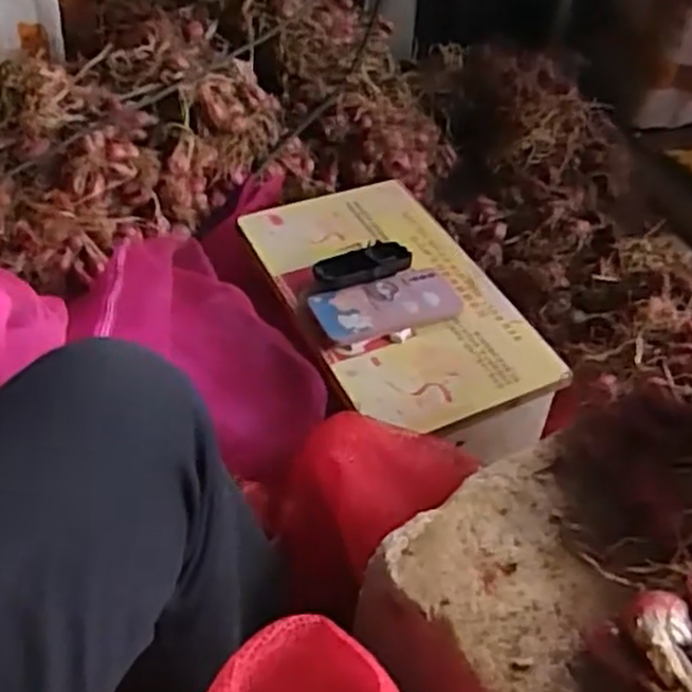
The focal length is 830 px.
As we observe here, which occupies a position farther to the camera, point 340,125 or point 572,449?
point 340,125

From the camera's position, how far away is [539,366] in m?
0.904

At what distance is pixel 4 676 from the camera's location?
1.228ft

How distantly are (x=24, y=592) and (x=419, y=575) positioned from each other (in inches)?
11.15

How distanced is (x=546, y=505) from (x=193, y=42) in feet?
3.330

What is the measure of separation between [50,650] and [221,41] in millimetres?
1156

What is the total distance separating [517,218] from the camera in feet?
4.203

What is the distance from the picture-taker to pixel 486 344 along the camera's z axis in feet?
3.043

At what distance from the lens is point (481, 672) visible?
534mm

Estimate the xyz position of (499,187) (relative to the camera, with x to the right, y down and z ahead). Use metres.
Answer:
(0.257, -0.264, 1.367)

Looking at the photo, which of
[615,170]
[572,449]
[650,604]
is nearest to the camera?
[650,604]

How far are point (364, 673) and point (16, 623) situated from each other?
18.8 centimetres

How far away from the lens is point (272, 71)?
4.413 feet

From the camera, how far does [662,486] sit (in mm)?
594

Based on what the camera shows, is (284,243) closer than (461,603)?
No

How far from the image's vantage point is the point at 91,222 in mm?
1064

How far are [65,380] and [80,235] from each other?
66.5cm

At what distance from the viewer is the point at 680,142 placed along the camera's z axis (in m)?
1.742

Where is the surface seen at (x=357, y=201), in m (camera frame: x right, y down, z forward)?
(0.015, -0.192, 1.094)

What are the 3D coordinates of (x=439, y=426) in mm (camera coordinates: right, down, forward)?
(95, 82, 836)

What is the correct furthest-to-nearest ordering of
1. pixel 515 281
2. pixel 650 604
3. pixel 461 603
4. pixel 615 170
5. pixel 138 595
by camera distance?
pixel 615 170, pixel 515 281, pixel 461 603, pixel 650 604, pixel 138 595

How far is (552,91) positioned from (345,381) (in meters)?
0.814

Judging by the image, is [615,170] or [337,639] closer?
[337,639]
